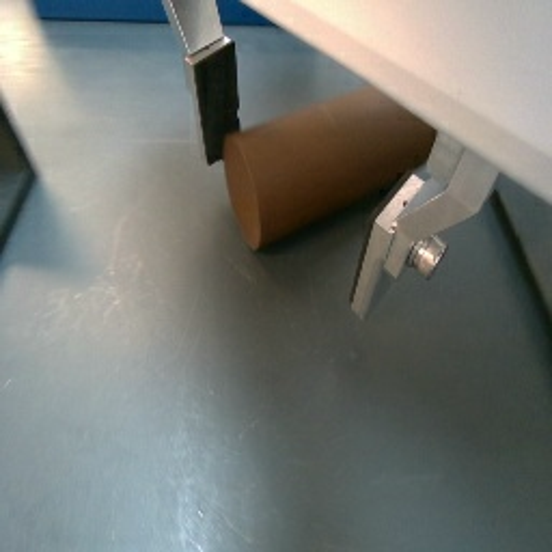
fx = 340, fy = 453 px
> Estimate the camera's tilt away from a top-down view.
37 deg.
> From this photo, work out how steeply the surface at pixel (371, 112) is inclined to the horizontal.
17 deg.
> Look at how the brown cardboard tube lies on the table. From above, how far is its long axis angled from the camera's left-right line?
20 deg.
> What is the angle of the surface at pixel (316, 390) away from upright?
90 deg.
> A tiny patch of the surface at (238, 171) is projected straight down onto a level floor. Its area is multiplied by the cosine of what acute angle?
88 deg.
